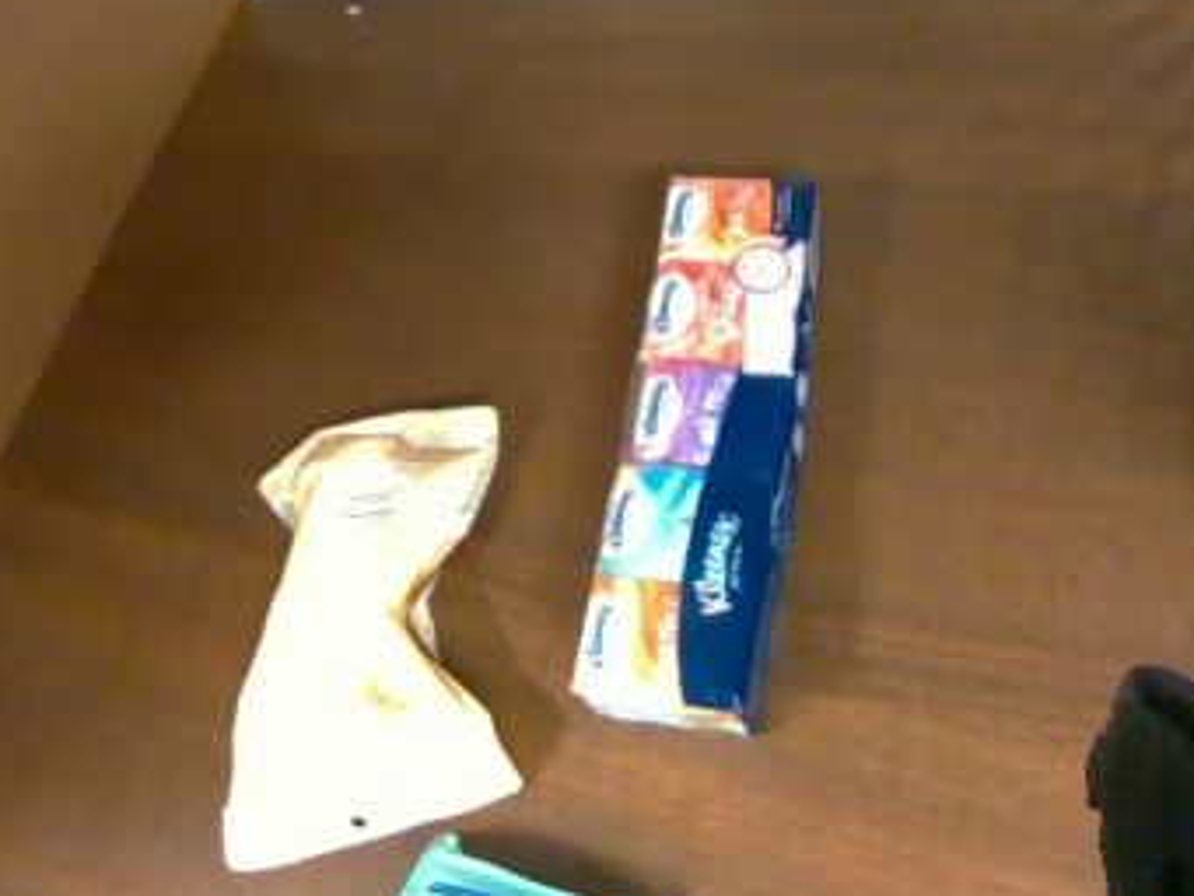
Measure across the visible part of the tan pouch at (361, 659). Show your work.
True span ≈ 21.2 cm
Opposite edges: (346, 426), (374, 838)
Apparent span = √((374 − 346)² + (838 − 426)²) = 413 px
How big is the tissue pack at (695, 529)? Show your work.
True span ≈ 26.3 cm
Opposite edges: (663, 721), (755, 179)
Apparent span = √((755 − 663)² + (721 − 179)²) = 550 px
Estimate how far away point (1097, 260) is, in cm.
55.5
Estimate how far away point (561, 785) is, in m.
0.51
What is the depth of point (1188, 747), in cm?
8.1
